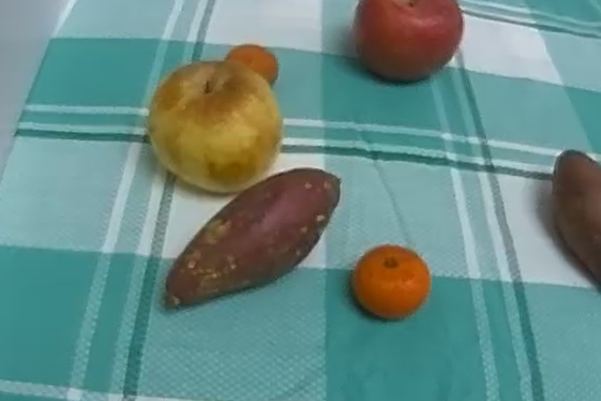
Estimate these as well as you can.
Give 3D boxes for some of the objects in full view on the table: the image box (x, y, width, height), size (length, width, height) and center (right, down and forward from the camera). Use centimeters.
1. purple sweet potato: [165, 168, 175, 140]; [8.3, 3.3, 3.6]; [-2.0, 2.2, 28.5] cm

